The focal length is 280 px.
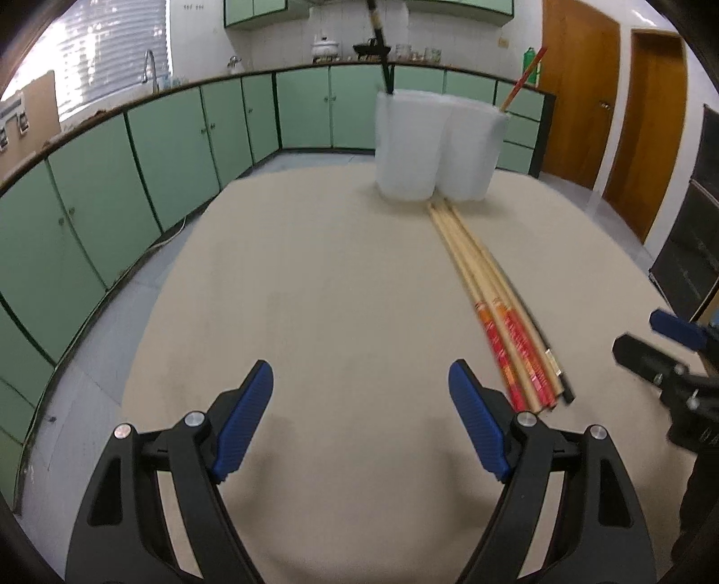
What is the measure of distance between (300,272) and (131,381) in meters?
0.162

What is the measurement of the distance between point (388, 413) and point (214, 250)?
0.220 m

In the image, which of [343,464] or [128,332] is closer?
[343,464]

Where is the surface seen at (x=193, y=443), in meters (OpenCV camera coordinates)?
(-0.048, 0.042, 0.059)

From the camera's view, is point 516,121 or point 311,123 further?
point 311,123

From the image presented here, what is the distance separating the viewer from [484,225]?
27.3cm

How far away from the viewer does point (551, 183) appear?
1844mm

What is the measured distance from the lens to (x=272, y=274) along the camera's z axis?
216mm

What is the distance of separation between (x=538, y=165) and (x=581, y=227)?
6.317 feet

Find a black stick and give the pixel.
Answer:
(382, 54)

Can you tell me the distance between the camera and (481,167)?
0.276 metres

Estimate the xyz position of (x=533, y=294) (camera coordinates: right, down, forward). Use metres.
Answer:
(0.144, 0.001, 0.199)

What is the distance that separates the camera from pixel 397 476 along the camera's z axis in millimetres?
114

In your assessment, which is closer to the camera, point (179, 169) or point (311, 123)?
point (179, 169)

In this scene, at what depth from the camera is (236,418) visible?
0.254 feet

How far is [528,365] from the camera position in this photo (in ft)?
0.495

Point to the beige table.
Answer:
(337,279)

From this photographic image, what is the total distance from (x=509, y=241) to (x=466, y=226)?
0.049 m

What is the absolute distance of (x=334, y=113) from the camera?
1795mm
